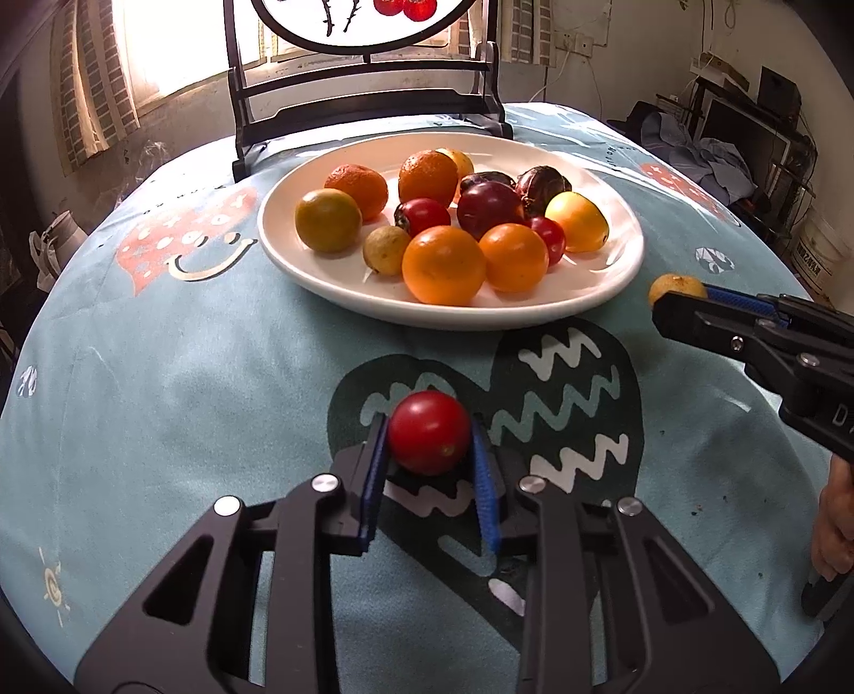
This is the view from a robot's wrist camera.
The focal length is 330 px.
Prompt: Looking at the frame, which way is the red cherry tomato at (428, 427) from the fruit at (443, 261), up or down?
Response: down

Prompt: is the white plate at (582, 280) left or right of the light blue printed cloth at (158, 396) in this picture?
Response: right

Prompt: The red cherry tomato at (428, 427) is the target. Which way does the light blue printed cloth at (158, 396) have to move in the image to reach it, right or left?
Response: right

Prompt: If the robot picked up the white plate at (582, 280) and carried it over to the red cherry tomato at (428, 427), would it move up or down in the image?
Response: down

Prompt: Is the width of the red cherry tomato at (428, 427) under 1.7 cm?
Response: no

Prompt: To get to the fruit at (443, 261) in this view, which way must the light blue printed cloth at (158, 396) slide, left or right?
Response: right

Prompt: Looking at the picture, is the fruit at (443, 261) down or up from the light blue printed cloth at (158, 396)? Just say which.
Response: up

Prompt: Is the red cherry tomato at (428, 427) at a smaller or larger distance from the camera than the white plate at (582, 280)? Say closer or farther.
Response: closer

